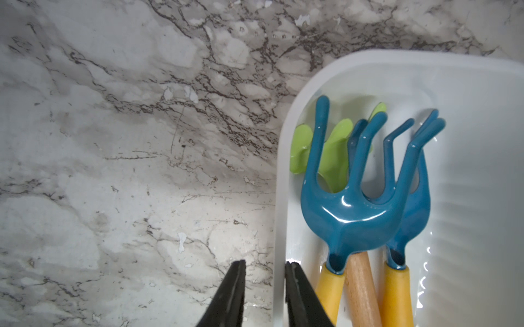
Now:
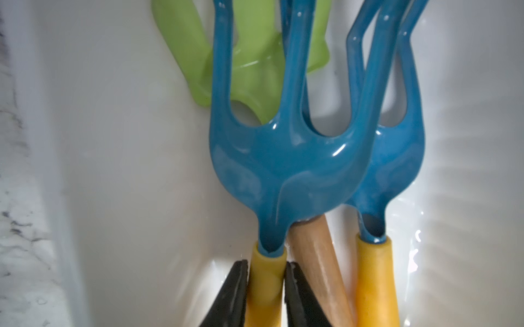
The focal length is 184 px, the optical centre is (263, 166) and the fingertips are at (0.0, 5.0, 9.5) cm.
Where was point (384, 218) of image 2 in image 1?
[404, 253]
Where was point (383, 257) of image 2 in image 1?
[403, 279]
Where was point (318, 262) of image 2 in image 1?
[362, 280]
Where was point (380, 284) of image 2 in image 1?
[400, 298]
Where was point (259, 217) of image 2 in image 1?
[329, 247]
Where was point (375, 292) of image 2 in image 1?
[397, 303]
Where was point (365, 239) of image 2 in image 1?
[391, 265]
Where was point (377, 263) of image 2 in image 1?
[399, 283]
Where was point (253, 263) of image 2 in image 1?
[324, 277]
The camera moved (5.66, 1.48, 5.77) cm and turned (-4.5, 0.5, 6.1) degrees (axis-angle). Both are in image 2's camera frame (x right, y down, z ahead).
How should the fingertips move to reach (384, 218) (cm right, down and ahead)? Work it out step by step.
Same point in image 1: (404, 253)
Lens distortion: small
Corrected for the turn = (404, 253) rotated by (4.5, -0.5, -6.1) degrees = (405, 221)
Shift in x = 405 - 384 = 21 px
Pixels from centre = 405 - 263 = 142 px
Depth = (focal length * move right - pixels from centre * move ahead) / shift = (184 * 5.66 - 142 * 5.77) / 21 = (1041.44 - 819.34) / 21 = 222.1 / 21 = 10.6 cm
Right of the camera: about 7.0 cm
Down from the camera: about 2.8 cm
From the fingertips = (right, down, depth) - fingertips = (7.0, 2.8, 10.6) - (0.0, 5.0, 9.5) = (7.0, -2.2, 1.1) cm
Would the fingertips close on that exact spot? no
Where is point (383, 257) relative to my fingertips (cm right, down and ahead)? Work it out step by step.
Same point in image 1: (403, 279)
Lens distortion: small
Corrected for the turn = (403, 279) rotated by (4.5, -0.5, -6.1) degrees = (405, 245)
Shift in x = 405 - 383 = 22 px
Pixels from centre = 405 - 263 = 142 px
Depth = (focal length * move right - pixels from centre * move ahead) / shift = (184 * 5.66 - 142 * 5.77) / 22 = (1041.44 - 819.34) / 22 = 222.1 / 22 = 10.1 cm
Right of the camera: about 6.6 cm
Down from the camera: about 4.6 cm
From the fingertips = (right, down, depth) - fingertips = (6.6, 4.6, 10.1) - (0.0, 5.0, 9.5) = (6.6, -0.4, 0.6) cm
Would the fingertips close on that exact spot? no
